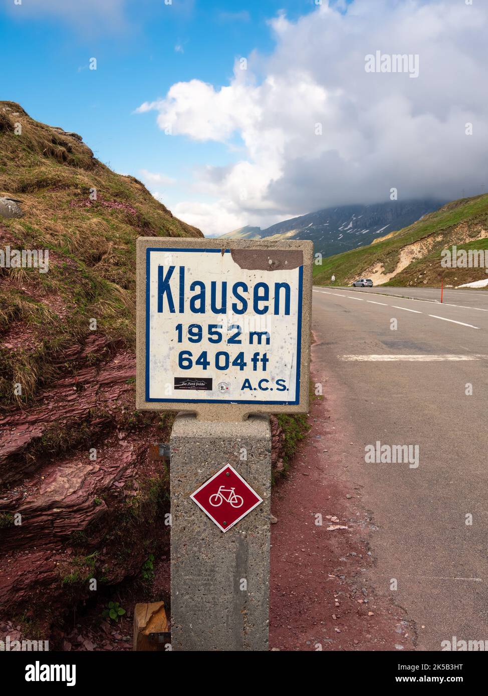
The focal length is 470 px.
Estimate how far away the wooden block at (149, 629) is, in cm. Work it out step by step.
Opposite edges: (153, 602), (153, 651)
True size ≈ 33.4 cm
Size in the image = 651 − 602 = 49 px
Depth = focal length × true size / size in the image = 470 × 33.4 / 49 = 320.4 cm
